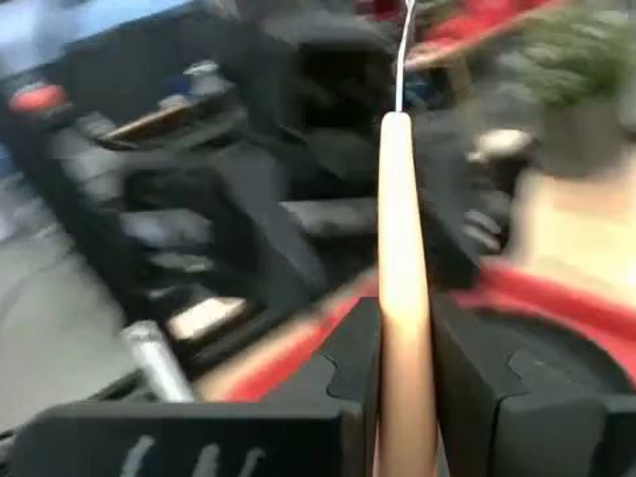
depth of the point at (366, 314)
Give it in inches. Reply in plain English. From the lens, the point at (366, 314) is about 3.6 inches away.
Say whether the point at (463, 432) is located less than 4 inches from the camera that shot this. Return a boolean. True
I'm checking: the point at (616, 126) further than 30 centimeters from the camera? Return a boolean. True
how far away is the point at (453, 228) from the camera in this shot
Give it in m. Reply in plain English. The camera is separated from the point at (453, 228) by 0.130 meters.
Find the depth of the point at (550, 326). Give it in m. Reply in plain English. From the viewpoint of this photo, the point at (550, 326) is 0.360 meters away.
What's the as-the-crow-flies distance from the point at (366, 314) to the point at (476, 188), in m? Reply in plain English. The distance of the point at (366, 314) from the point at (476, 188) is about 0.127 meters.
